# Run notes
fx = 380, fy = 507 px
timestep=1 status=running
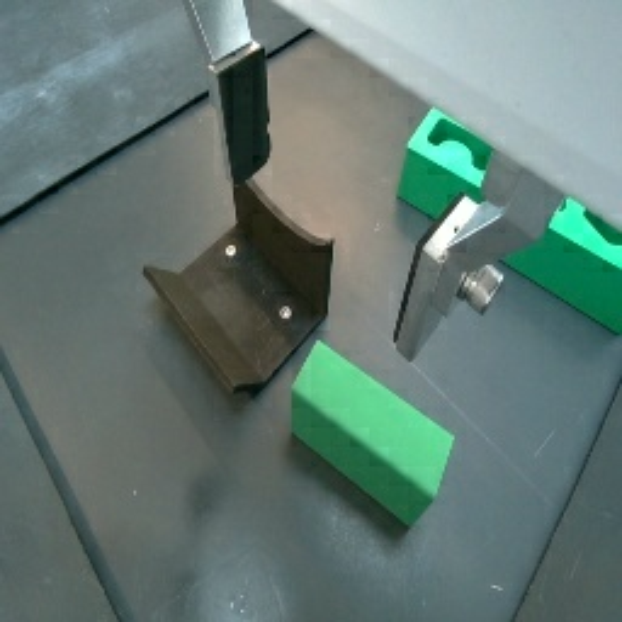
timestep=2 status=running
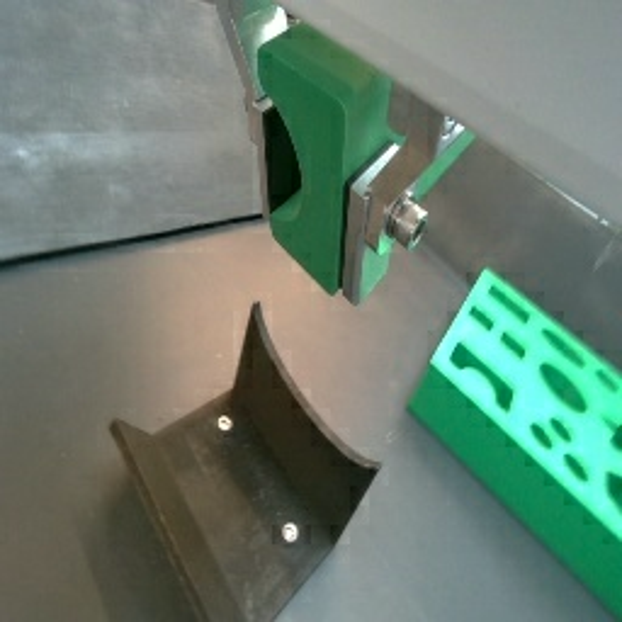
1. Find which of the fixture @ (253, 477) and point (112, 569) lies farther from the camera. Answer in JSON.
{"result": "fixture @ (253, 477)"}
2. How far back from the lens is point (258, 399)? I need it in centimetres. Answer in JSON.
{"result_cm": 28.6}
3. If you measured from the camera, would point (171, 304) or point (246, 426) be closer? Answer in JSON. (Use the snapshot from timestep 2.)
{"result": "point (246, 426)"}
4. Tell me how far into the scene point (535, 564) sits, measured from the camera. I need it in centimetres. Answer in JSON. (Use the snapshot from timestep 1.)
{"result_cm": 25.8}
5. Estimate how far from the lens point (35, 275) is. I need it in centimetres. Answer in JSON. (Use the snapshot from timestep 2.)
{"result_cm": 31.7}
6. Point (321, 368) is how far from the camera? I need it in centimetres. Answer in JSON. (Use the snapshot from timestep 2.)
{"result_cm": 36.8}
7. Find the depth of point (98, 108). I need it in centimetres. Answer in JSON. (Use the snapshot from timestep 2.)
{"result_cm": 36.5}
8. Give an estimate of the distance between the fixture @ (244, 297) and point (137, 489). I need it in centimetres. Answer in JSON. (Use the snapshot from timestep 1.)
{"result_cm": 14.4}
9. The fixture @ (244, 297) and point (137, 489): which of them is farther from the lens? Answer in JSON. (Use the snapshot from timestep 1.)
{"result": "fixture @ (244, 297)"}
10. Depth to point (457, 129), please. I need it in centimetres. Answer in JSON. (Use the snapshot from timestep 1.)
{"result_cm": 39.3}
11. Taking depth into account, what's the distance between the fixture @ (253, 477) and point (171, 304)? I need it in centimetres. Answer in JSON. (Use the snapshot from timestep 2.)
{"result_cm": 15.1}
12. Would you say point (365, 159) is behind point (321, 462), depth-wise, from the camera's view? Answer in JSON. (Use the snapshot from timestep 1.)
{"result": true}
